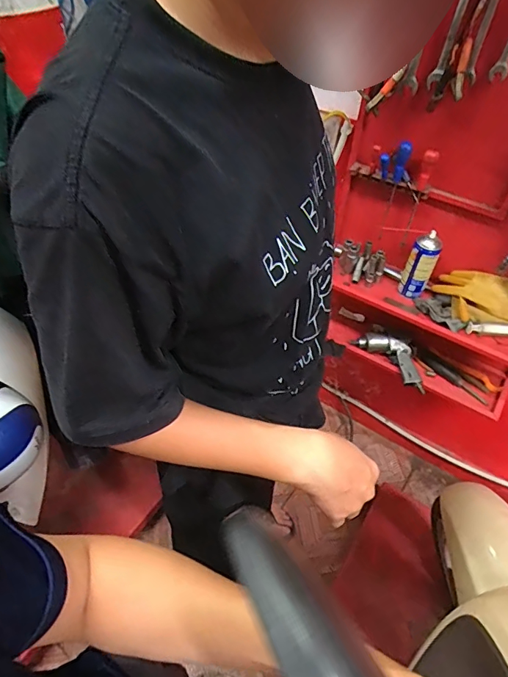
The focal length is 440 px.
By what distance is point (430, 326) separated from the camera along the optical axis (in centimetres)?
108.6

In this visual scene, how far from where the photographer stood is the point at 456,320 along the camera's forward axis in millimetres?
1074

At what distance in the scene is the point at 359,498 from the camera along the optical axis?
46.8cm

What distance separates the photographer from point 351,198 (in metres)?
1.129

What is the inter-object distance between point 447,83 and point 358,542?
4.104ft

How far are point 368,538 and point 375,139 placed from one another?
114.9cm

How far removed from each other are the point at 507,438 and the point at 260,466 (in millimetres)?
1249

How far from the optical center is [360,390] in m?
1.626

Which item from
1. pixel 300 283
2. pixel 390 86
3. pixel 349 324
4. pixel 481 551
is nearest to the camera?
pixel 300 283

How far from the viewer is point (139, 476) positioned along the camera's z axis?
1.208m

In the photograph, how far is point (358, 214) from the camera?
1152mm

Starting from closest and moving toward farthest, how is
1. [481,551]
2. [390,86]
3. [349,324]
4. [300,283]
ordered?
[300,283] < [481,551] < [390,86] < [349,324]

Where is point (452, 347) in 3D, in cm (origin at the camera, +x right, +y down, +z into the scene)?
(56.1, 2.6, 124.0)

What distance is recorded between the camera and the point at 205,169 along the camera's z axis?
0.419 metres

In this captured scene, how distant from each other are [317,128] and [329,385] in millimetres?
1284

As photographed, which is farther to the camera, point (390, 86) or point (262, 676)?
point (262, 676)

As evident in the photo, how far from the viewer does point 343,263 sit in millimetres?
1203

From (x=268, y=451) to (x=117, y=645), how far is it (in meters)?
0.200

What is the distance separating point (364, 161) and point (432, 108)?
0.184 m

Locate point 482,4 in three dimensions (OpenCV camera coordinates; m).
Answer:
(0.404, -0.591, 0.776)

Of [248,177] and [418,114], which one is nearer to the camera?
[248,177]

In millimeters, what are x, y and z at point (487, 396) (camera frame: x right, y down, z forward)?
(630, 156, 1186)
